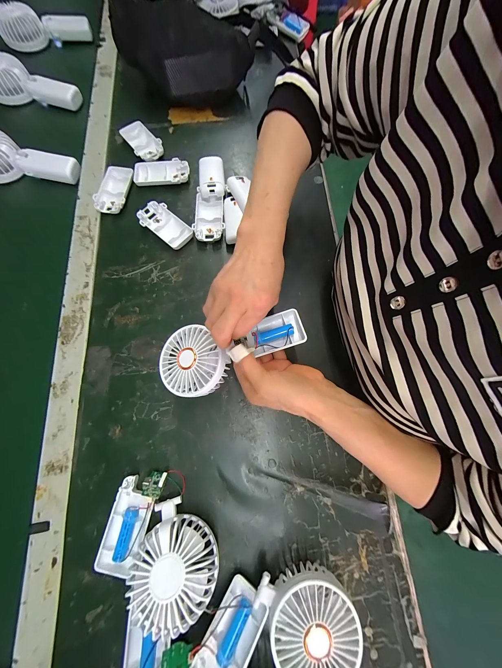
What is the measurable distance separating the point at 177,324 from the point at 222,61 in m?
0.48

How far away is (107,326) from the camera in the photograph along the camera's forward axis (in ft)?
1.11

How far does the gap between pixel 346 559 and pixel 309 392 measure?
0.730 ft

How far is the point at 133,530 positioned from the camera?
0.26 metres

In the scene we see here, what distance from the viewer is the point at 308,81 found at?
0.758 ft

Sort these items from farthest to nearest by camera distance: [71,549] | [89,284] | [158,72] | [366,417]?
[158,72]
[89,284]
[71,549]
[366,417]

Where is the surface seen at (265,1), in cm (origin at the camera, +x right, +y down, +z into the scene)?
(3.3, -73.7, 50.3)

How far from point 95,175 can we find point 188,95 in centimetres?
23.7

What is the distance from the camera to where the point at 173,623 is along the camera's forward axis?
20.9 centimetres

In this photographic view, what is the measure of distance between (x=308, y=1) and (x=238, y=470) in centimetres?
280.9

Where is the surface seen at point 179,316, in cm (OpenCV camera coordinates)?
(-10.8, -2.6, 34.4)

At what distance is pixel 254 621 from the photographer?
23.4 centimetres

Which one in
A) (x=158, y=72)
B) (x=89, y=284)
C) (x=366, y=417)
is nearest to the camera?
(x=366, y=417)

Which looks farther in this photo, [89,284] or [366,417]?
[89,284]

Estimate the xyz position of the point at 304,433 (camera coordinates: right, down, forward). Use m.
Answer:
(0.072, 0.133, 0.305)

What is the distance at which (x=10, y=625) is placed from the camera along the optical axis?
0.932 ft

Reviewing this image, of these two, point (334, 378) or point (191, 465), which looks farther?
point (334, 378)

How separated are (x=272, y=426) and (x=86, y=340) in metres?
0.29

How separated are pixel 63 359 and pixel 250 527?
331mm

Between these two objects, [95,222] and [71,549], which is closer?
[71,549]

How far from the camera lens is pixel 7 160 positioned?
0.41m

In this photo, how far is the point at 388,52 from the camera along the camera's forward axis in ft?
0.62

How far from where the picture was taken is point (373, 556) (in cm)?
27.0
